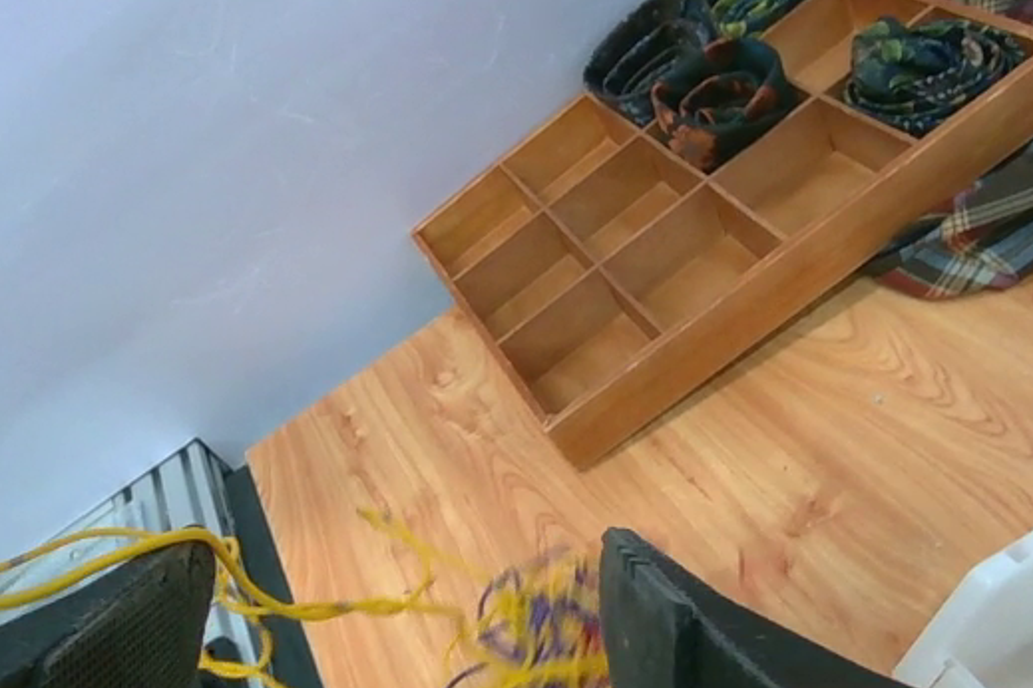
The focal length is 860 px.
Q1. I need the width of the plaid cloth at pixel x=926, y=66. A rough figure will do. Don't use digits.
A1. seventy-two millimetres

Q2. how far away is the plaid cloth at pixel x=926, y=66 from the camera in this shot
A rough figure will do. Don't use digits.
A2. four hundred seventy-three millimetres

